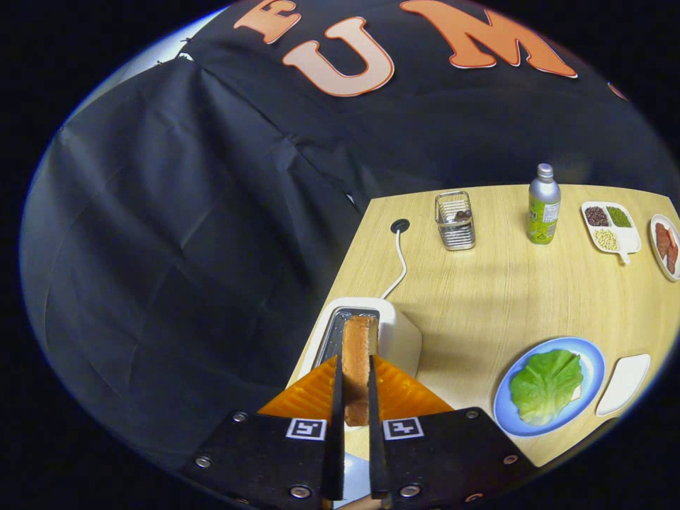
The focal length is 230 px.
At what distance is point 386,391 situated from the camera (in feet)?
0.307

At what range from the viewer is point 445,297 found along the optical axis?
41.7 cm

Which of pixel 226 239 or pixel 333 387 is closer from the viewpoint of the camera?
pixel 333 387

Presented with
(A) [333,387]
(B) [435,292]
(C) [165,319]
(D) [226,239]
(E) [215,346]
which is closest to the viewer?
(A) [333,387]

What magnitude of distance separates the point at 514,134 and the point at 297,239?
35.85 inches

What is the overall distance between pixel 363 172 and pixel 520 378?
3.103 ft

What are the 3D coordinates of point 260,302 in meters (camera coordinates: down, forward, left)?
(0.197, 0.800, 0.294)

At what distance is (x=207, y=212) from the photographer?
0.692 meters

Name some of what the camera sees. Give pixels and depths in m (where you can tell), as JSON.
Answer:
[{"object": "leafy greens", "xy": [547, 386]}, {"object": "bottle", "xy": [543, 205], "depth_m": 0.270}, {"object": "divided dish", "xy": [610, 227]}, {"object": "blue plate", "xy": [594, 368]}, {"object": "wire basket", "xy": [455, 221]}, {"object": "small white tray", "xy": [625, 382]}]

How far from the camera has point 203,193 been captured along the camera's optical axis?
675 millimetres

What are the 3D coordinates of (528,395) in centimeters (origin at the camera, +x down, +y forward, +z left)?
(23.2, 18.5, -26.9)

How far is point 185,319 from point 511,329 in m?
0.841

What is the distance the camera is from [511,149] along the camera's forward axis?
1.473 feet

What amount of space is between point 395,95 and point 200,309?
37.10 inches

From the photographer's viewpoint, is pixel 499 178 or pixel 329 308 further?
pixel 499 178

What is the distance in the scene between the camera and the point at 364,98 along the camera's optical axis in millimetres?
552

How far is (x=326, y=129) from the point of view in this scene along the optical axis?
29.97 inches

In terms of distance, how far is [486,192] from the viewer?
0.520m
